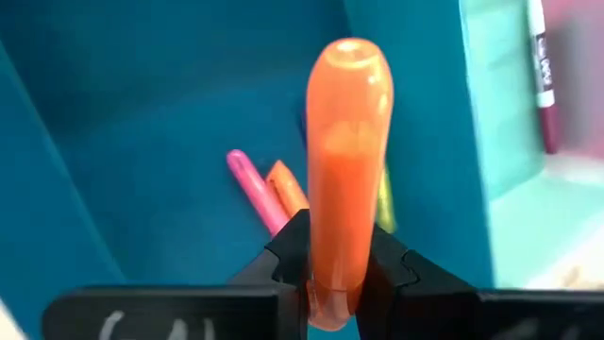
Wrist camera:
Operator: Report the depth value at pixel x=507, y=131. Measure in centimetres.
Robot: 26.0 cm, roughly.
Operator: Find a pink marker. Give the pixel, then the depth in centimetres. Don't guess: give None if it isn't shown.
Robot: x=252, y=187, 16.3 cm
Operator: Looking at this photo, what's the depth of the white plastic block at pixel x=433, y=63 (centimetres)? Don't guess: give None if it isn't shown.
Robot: None
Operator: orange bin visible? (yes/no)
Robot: no
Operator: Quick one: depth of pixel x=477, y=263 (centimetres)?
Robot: I'd estimate 17.2 cm.
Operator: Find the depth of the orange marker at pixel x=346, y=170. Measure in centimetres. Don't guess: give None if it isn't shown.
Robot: It's about 5.3 cm away.
